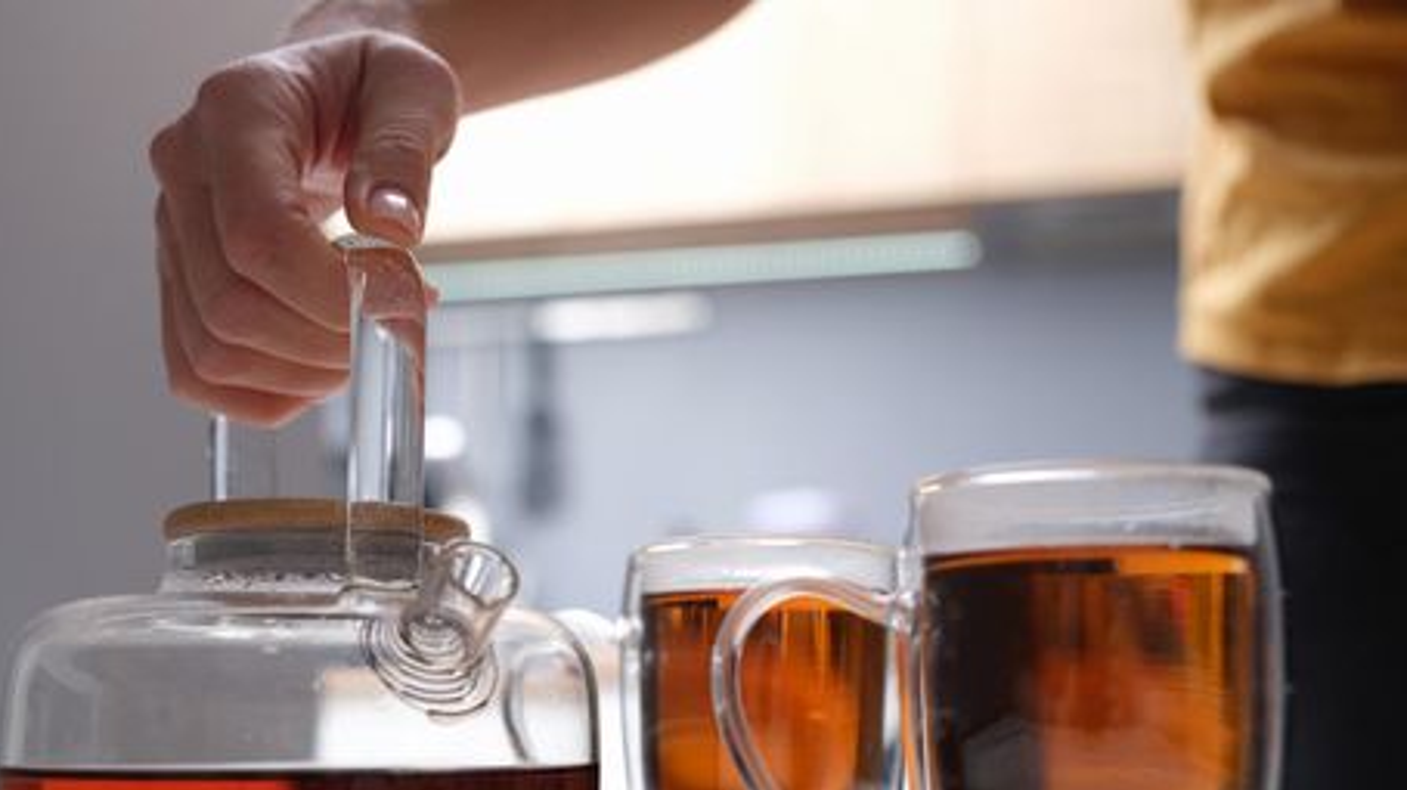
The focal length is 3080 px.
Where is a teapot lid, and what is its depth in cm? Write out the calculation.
Location: (311, 518)
Edge pixels: (168, 515), (466, 525)
Size in pixels = √((466 - 168)² + (525 - 515)²) = 298 px
Real size ≈ 7.1 cm
Depth = focal length × real size / size in pixels = 3080 × 7.1 / 298 = 73.4 cm
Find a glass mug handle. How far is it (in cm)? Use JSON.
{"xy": [767, 779], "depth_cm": 70.6}
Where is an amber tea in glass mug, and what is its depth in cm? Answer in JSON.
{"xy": [1073, 723], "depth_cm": 65.3}
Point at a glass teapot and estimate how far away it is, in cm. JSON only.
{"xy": [305, 729], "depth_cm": 69.6}
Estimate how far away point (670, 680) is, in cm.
80.2
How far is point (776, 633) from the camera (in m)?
0.782
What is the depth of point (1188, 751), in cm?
65.3
